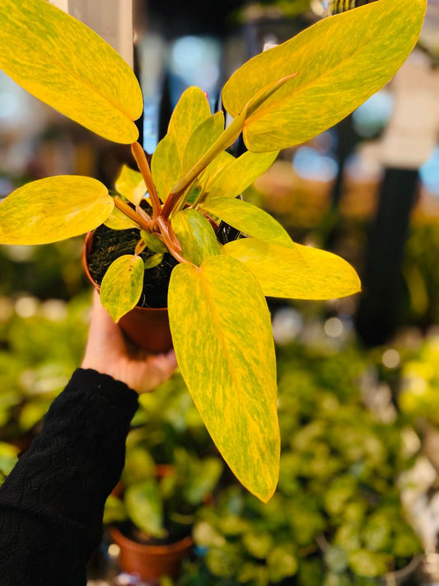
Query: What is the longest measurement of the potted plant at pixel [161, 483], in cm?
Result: 30.0
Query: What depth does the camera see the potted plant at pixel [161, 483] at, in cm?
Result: 107.6
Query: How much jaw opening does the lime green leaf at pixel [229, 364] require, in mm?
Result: 74
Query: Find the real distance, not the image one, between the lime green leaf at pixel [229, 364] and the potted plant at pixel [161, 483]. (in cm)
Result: 56.0
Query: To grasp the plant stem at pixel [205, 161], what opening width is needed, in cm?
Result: 0.8
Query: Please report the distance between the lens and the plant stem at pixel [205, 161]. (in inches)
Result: 23.6
